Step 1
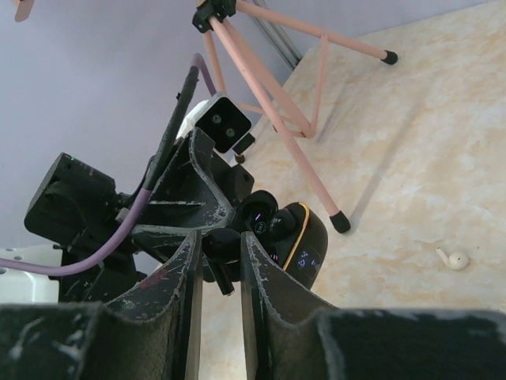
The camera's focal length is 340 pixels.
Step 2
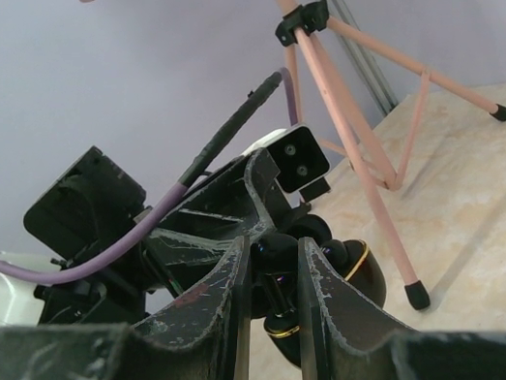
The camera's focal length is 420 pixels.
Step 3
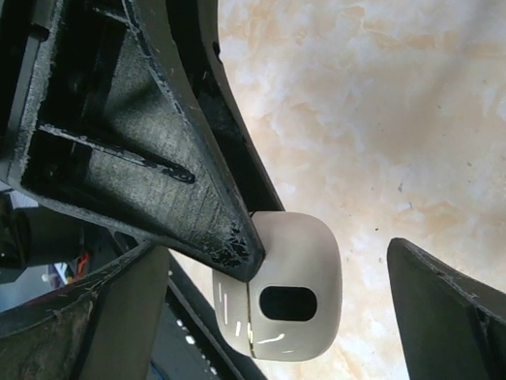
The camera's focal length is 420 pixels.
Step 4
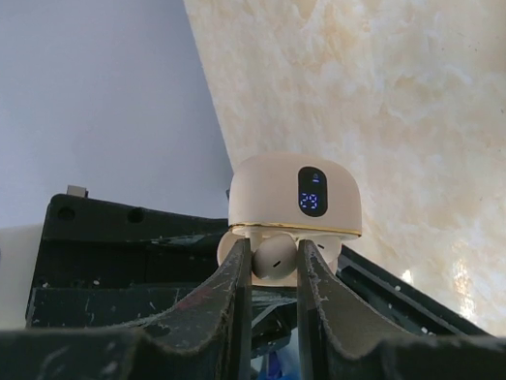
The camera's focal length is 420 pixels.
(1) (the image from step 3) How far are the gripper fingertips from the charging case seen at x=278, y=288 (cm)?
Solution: 1.8 cm
